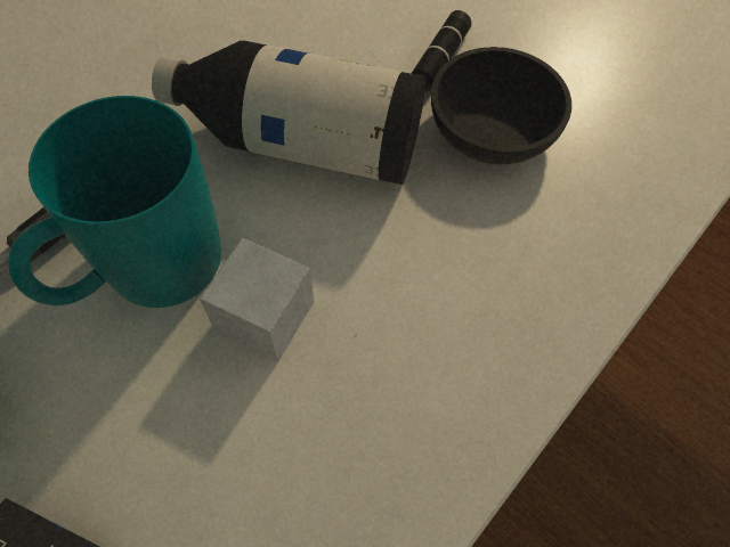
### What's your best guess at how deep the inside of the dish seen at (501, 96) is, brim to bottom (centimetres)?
About 3 centimeters.

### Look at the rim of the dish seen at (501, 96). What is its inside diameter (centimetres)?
About 9 centimeters.

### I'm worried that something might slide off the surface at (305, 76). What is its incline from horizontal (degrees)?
About 8 deg.

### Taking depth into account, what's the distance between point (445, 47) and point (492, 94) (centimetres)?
About 5 centimeters.

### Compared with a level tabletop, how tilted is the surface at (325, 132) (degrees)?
About 60 deg.

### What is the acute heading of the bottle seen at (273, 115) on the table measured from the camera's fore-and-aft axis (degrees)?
About 77 deg.

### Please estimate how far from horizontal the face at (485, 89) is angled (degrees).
About 45 deg.

